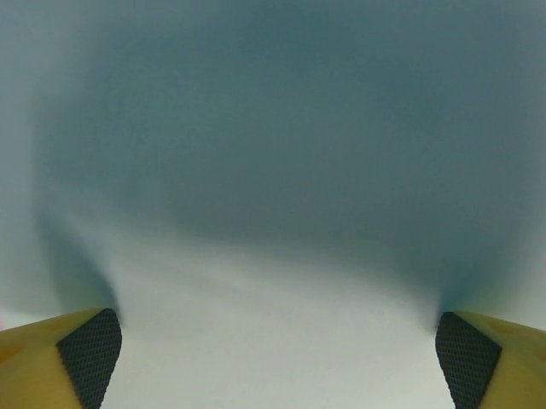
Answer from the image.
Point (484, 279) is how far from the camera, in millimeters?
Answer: Roughly 87 millimeters.
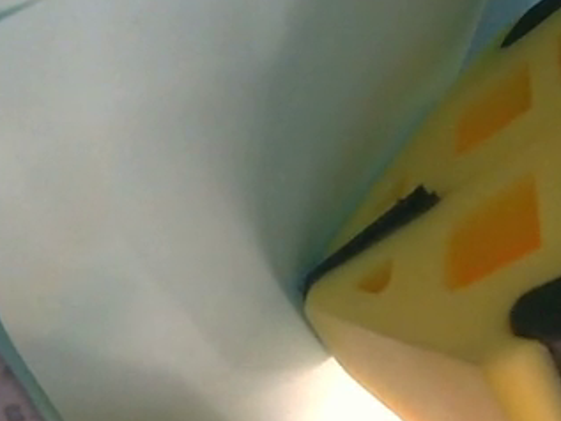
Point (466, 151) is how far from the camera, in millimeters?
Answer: Roughly 74 millimeters.
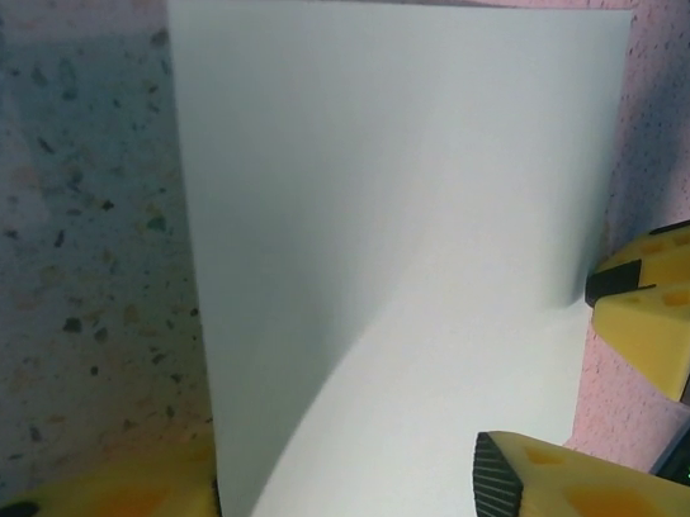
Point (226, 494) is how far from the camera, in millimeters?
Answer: Roughly 73 millimeters.
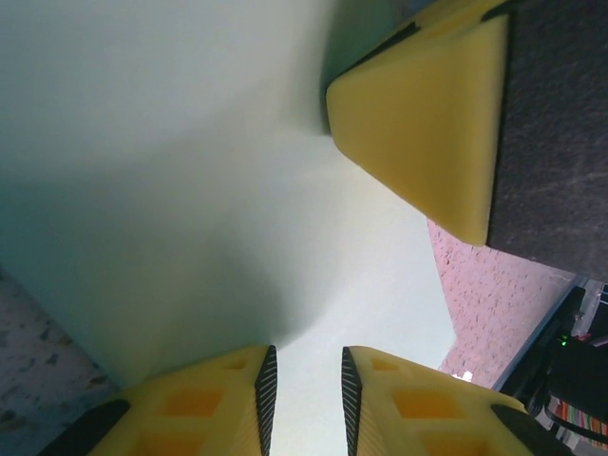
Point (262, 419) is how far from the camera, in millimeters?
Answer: Roughly 72 millimeters.
